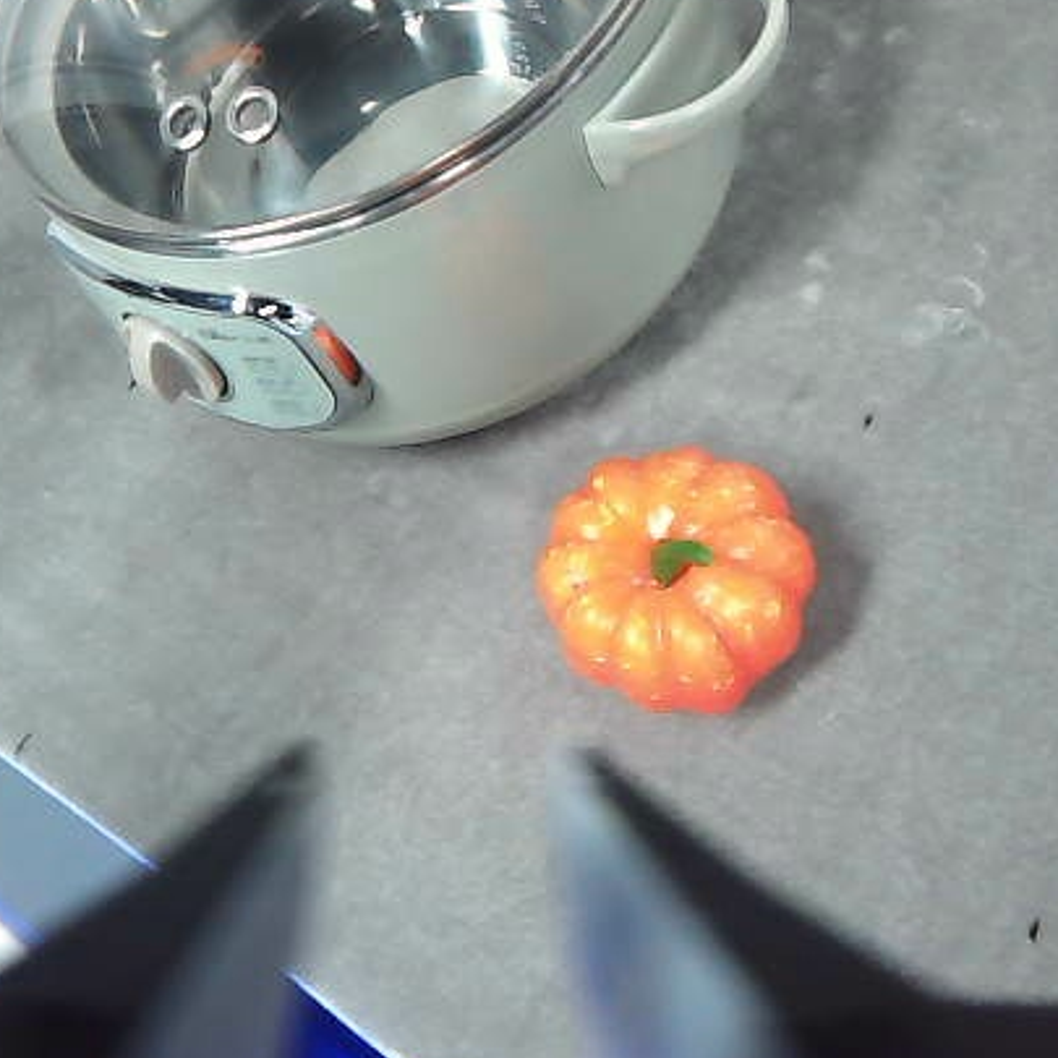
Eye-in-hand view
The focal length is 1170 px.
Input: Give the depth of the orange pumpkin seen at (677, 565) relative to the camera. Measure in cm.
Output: 34.6 cm.
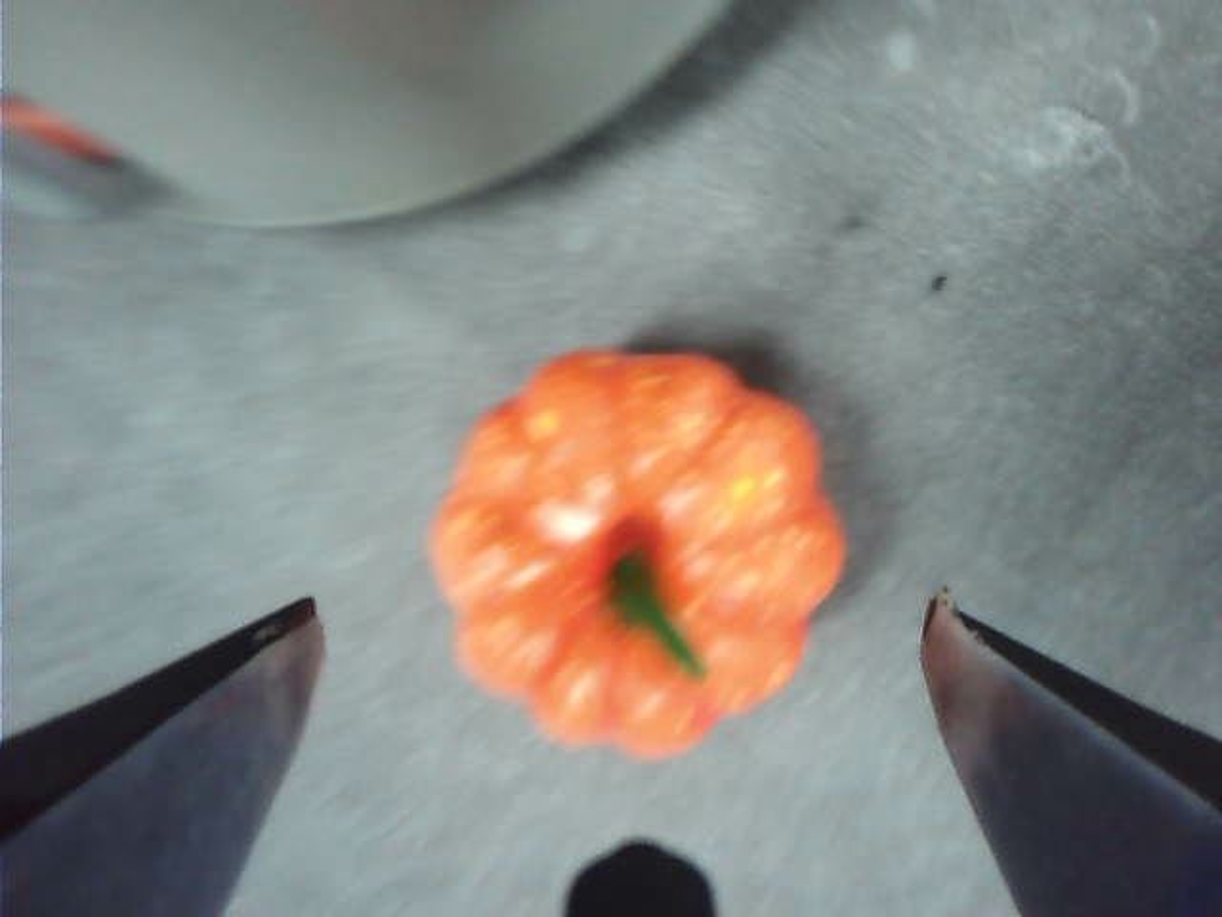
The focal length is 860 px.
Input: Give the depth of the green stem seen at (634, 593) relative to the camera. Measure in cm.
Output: 16.5 cm.
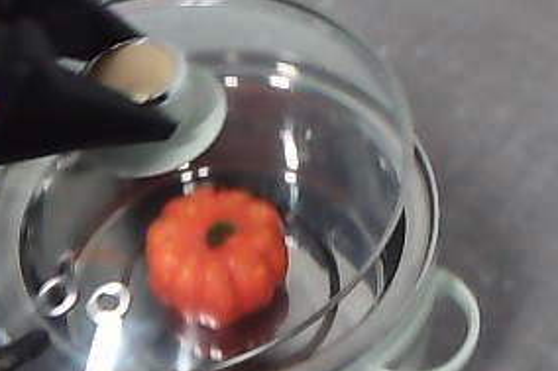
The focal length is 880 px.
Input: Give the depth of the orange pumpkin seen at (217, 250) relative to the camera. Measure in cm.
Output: 48.6 cm.
